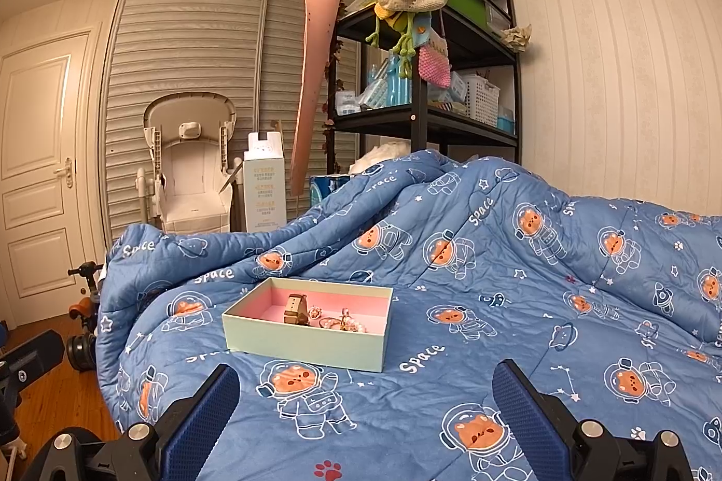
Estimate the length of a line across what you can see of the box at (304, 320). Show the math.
Physical span: about 22.4 cm
Edges: (224, 311), (388, 330)
Apparent span = sqrt((388 - 224)^2 + (330 - 311)^2) = 165 px
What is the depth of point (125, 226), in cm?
126.1
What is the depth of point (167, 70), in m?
1.157
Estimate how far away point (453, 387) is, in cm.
32.0
